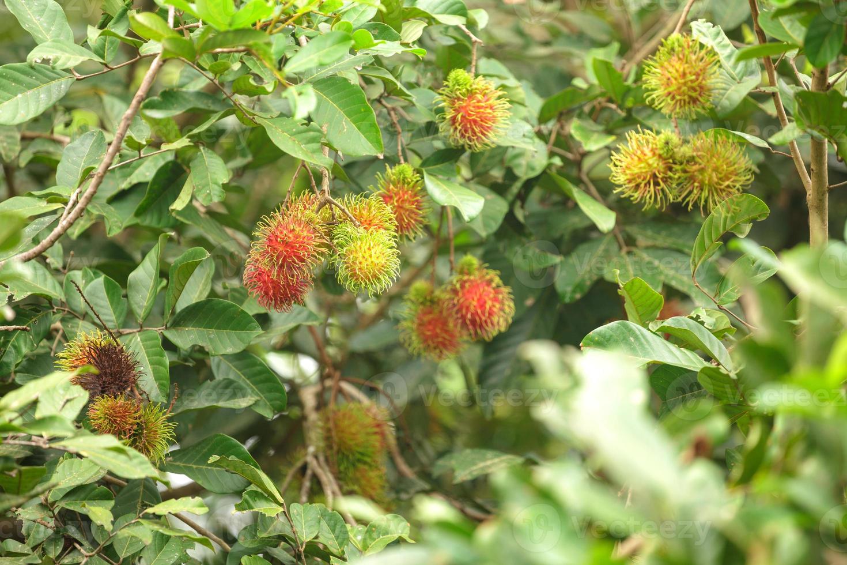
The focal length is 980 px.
gripper aperture needed for the ripe red rambutan seen at <479, 300>?
Answer:
approximately 1.9 inches
Measure longest side of the cluster of rambutan fruit seen at <672, 153>.
Answer:
approximately 4.6 inches
Before I do anything, I need to know how wide the yellow-green rambutan fruit seen at <681, 77> is.
Answer:
approximately 2.0 inches
What distance is the ripe red rambutan seen at <479, 300> from the camera at?
Answer:
approximately 29.2 inches
